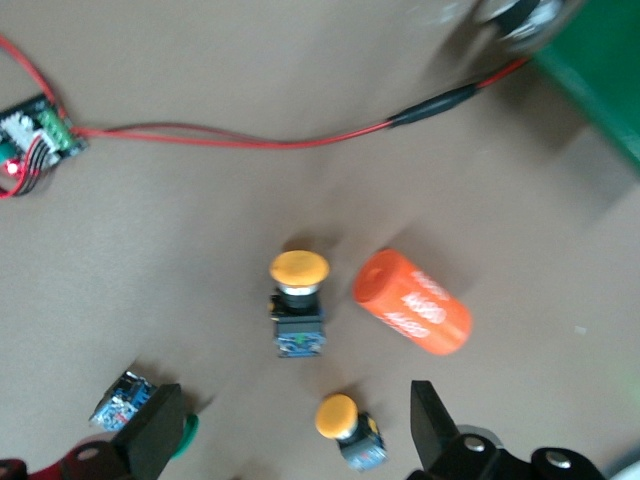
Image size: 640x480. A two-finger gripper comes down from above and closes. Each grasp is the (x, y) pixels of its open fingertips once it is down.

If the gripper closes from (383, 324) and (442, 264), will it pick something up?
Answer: Yes

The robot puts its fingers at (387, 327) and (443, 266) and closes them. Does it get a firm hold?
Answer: Yes

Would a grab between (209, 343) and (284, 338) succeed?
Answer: No

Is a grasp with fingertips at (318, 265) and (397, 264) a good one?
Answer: No

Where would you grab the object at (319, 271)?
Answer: [[255, 299], [334, 297]]

